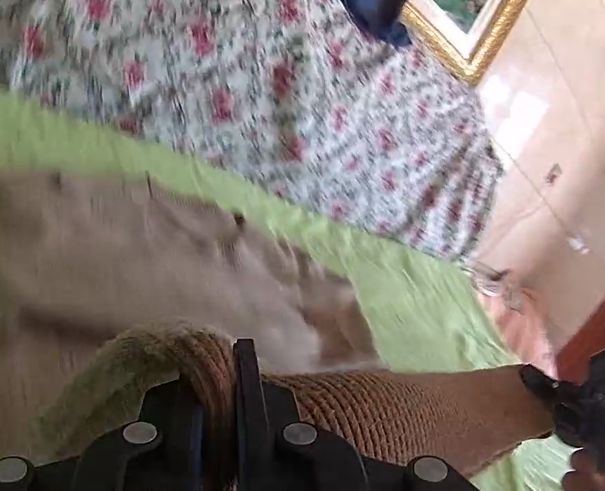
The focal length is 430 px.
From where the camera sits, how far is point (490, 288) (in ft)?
5.967

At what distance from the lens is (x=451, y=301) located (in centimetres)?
94.8

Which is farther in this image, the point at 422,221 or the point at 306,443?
the point at 422,221

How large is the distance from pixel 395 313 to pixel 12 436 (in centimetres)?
61.6

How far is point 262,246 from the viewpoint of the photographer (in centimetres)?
59.0

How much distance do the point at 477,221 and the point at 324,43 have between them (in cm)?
77.5

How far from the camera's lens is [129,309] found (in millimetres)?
360

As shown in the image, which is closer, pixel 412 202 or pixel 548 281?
pixel 412 202

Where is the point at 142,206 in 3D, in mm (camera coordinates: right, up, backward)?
(-183, 46, -467)

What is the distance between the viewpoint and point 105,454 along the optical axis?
0.219 feet

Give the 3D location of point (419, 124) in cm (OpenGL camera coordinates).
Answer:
(27.1, 26.7, -91.5)

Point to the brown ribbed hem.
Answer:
[400,418]

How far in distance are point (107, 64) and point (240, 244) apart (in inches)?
12.00

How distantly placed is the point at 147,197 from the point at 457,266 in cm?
95.7

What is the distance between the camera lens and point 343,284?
2.197ft

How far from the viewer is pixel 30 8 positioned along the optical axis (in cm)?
38.9

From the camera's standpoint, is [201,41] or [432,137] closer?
[201,41]

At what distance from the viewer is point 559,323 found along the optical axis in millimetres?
2128
